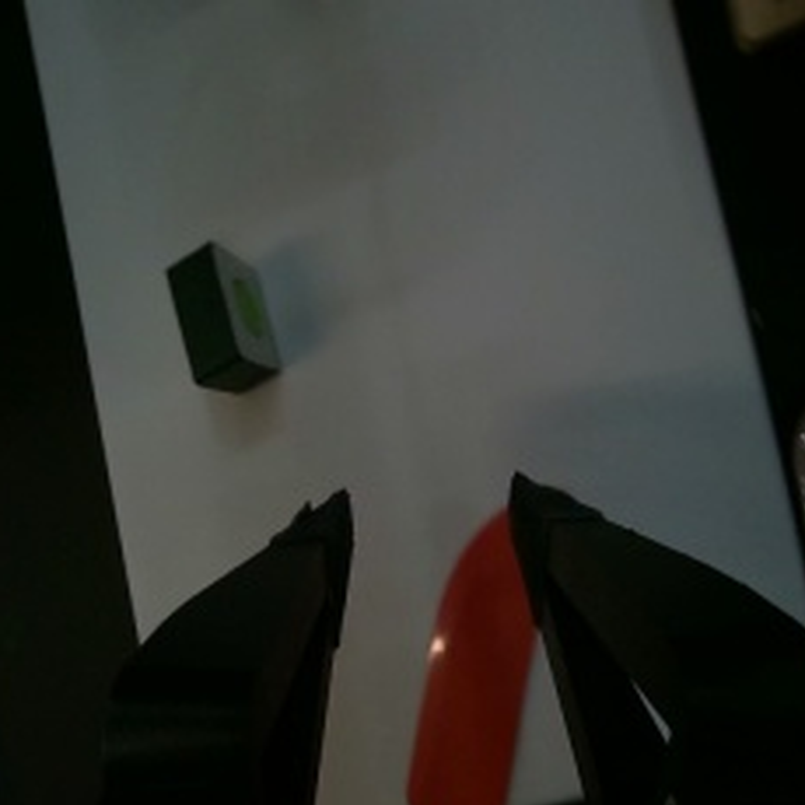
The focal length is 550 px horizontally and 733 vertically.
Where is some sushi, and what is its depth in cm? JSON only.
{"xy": [225, 309], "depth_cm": 21.6}
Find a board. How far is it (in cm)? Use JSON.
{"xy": [481, 211], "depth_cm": 22.3}
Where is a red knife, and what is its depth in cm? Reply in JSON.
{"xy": [474, 687], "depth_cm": 22.0}
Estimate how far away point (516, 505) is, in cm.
13.8
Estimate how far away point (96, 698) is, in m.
0.257
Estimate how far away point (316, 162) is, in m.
0.239
